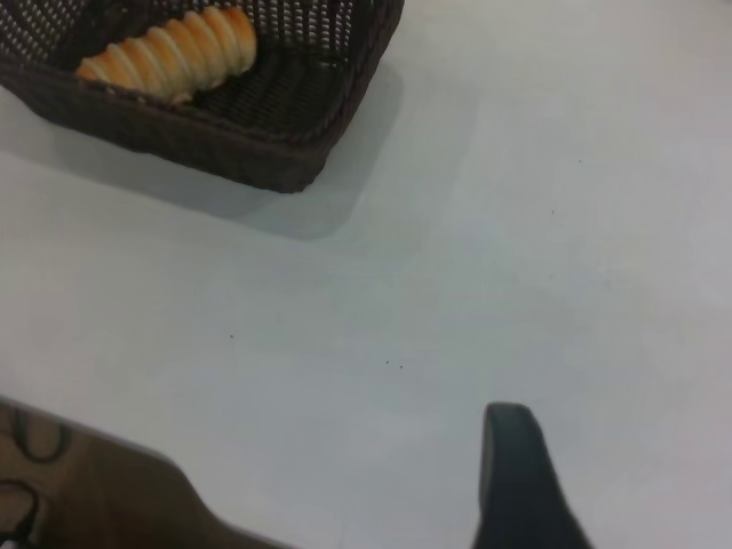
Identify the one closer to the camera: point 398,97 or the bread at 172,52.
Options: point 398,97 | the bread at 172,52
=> the bread at 172,52
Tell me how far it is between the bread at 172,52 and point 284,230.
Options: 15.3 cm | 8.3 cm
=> 15.3 cm
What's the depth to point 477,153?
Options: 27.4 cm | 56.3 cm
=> 56.3 cm
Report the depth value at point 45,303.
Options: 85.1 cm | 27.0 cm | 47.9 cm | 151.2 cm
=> 47.9 cm
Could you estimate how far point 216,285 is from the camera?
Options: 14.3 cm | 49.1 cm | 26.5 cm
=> 49.1 cm
